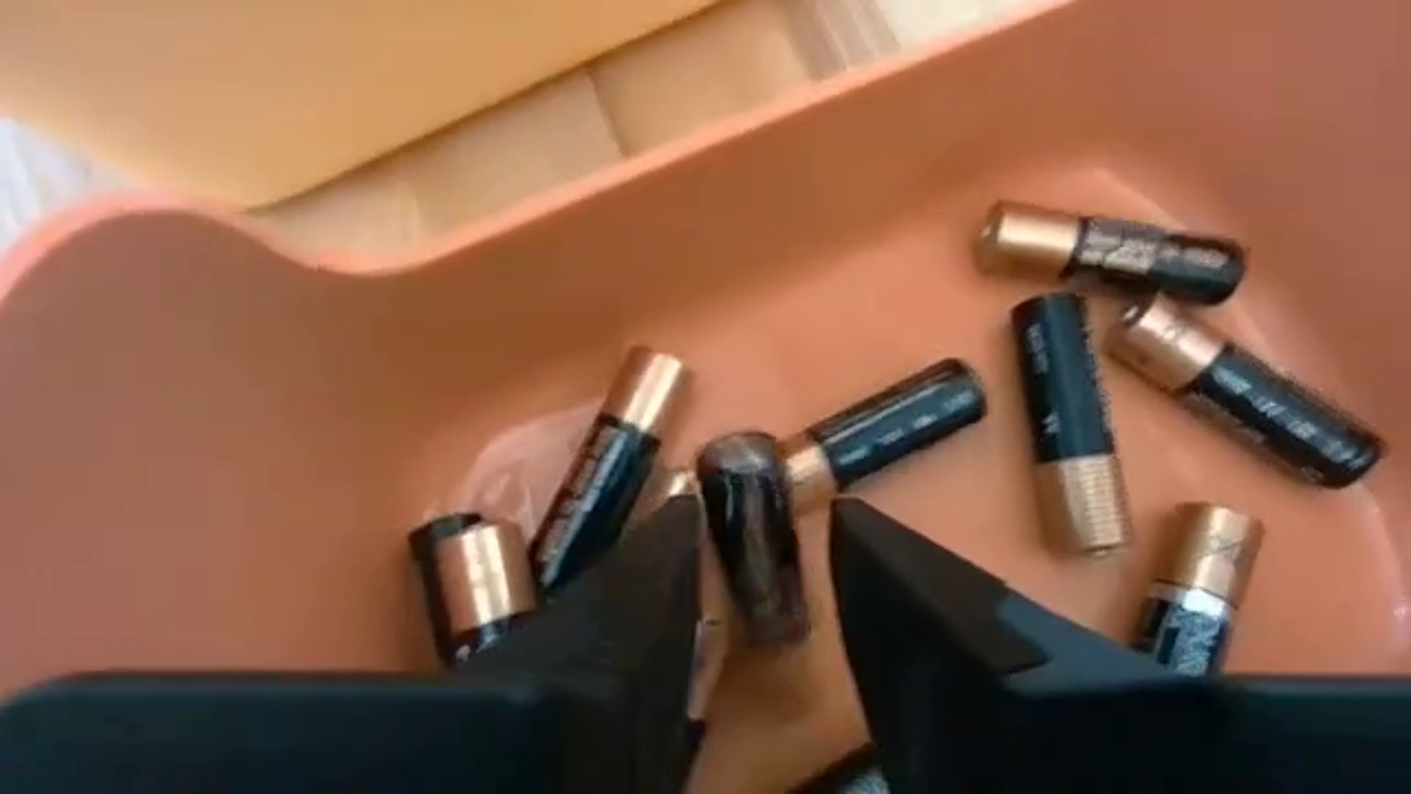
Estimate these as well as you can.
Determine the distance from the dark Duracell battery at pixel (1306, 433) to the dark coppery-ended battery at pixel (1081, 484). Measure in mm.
43

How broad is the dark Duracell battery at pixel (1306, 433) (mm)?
13

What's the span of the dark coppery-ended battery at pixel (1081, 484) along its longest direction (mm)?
48

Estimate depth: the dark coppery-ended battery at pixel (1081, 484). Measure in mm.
127

